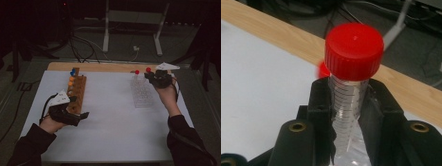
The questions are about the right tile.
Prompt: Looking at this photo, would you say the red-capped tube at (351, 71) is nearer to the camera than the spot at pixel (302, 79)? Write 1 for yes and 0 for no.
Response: 1

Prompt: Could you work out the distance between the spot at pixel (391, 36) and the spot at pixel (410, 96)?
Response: 123.5 cm

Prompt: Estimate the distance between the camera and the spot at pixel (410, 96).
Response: 35.3 cm

